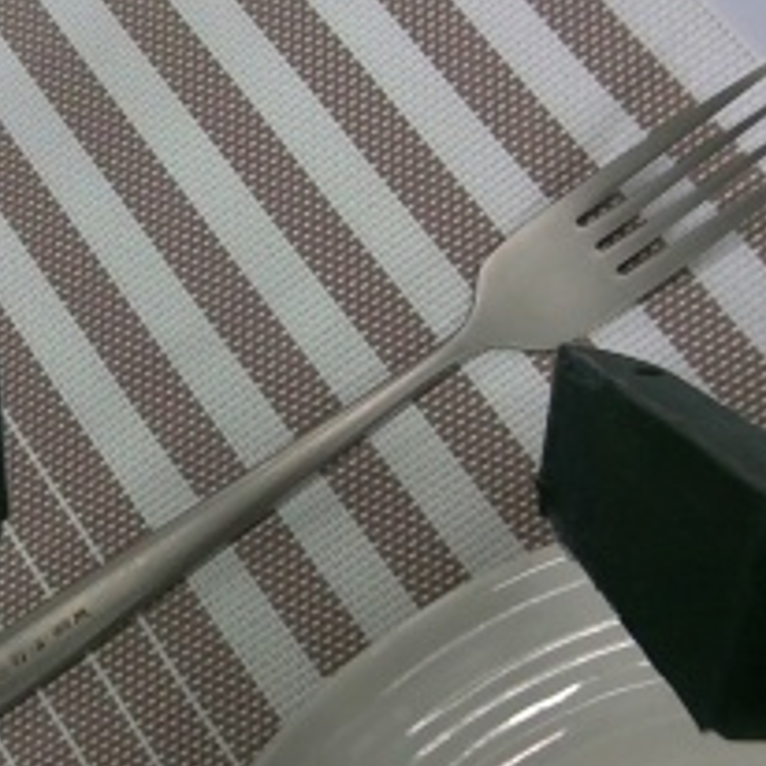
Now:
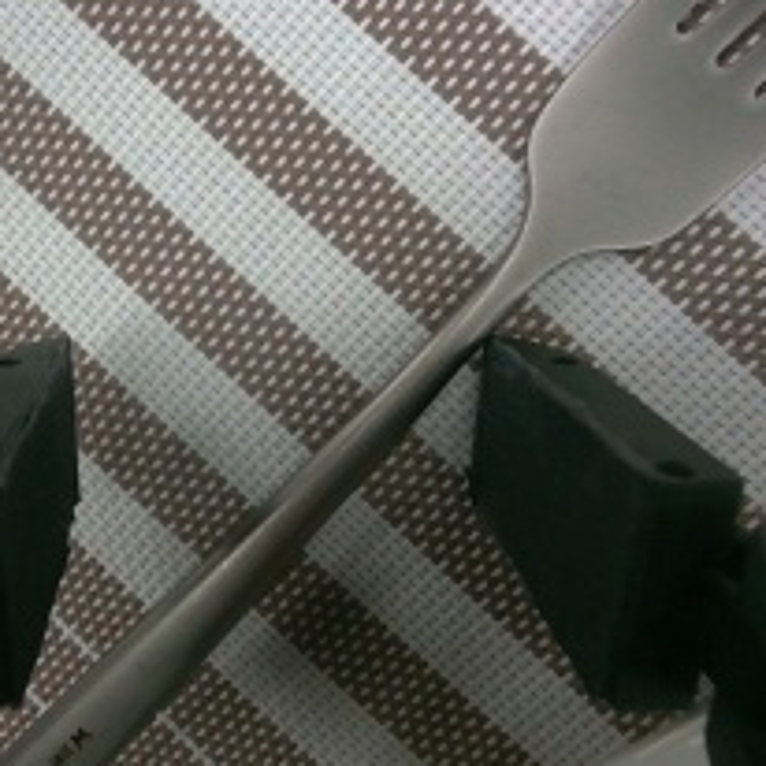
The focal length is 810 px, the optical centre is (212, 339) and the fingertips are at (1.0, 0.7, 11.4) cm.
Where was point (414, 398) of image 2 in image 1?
[371, 418]
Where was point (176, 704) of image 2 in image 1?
[149, 617]
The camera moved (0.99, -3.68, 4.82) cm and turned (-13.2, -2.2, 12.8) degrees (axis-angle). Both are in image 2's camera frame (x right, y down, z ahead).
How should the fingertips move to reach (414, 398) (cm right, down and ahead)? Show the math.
Same point in image 1: (371, 418)
Lens distortion: small
Corrected for the turn = (371, 418) rotated by (13.2, 2.2, -12.8) degrees = (398, 190)
Shift in y = 190 − 398 = -208 px
Pixels from centre = 190 − 339 = -149 px
Depth = (focal length × move down − pixels from centre × move ahead) ÷ shift = (810 × (-3.68) − (-149) × 4.82) ÷ (-208) = (-2980.8 − (-718.18)) ÷ (-208) = -2262.62 ÷ (-208) = 10.9 cm
Right of the camera = (x − centre x) × depth ÷ focal length = (414 − 212) × 10.9 ÷ 810 = 2.7 cm
Down from the camera = (y − centre y) × depth ÷ focal length = (398 − 339) × 10.9 ÷ 810 = 0.8 cm
Offset = (right, down, depth) − fingertips = (2.7, 0.8, 10.9) − (1.0, 0.7, 11.4) = (1.7, 0.1, -0.5) cm
Would closing now pinch that exact spot? yes
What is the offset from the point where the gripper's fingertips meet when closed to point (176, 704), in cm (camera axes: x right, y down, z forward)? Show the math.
Same point in image 1: (149, 617)
Lens distortion: small
Corrected for the turn = (149, 617) rotated by (13.2, 2.2, -12.8) degrees = (222, 425)
Shift in y = 425 − 704 = -279 px
Pixels from centre = 425 − 339 = 86 px
Depth = (focal length × move down − pixels from centre × move ahead) ÷ shift = (810 × (-3.68) − 86 × 4.82) ÷ (-279) = (-2980.8 − 414.52) ÷ (-279) = -3395.32 ÷ (-279) = 12.2 cm
Right of the camera = (x − centre x) × depth ÷ focal length = (176 − 212) × 12.2 ÷ 810 = -0.5 cm
Down from the camera = (y − centre y) × depth ÷ focal length = (704 − 339) × 12.2 ÷ 810 = 5.5 cm
Offset = (right, down, depth) − fingertips = (-0.5, 5.5, 12.2) − (1.0, 0.7, 11.4) = (-1.5, 4.8, 0.8) cm
Would closing now pinch that exact spot? no
